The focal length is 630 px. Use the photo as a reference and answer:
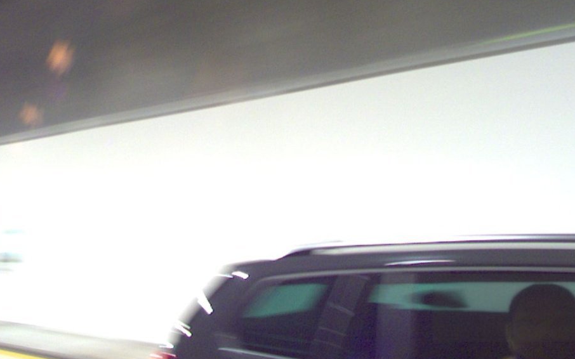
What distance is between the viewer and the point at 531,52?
19.6 ft

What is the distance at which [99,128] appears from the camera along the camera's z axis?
29.7ft

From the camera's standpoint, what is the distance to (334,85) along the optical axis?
6.98m

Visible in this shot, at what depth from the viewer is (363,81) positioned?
6.80 meters

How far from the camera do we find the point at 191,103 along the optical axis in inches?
317

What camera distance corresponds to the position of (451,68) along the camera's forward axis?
20.8ft

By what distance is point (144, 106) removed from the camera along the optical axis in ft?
27.9

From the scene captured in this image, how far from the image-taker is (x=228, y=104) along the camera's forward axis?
7753 mm

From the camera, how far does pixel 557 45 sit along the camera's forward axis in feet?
19.3
